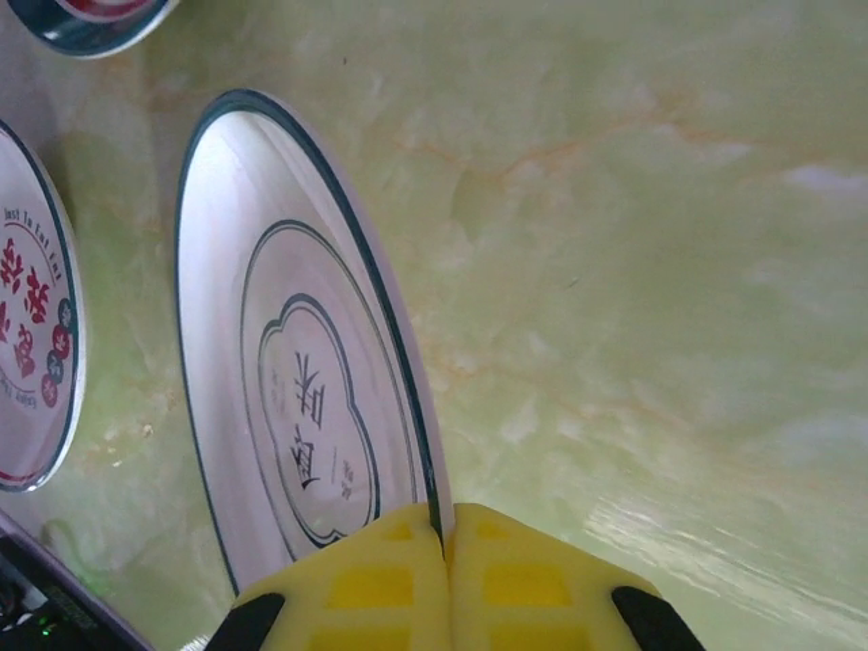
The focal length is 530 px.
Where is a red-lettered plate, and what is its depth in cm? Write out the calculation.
Location: (41, 285)
Opposite edges: (42, 168), (42, 483)
Apparent size = 483 − 168 = 315 px
True size ≈ 15.4 cm
Distance = focal length × true size ÷ apparent size = 530 × 15.4 ÷ 315 = 25.9 cm
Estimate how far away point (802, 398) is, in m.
0.12
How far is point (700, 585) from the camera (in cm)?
13.0
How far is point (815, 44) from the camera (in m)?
0.11
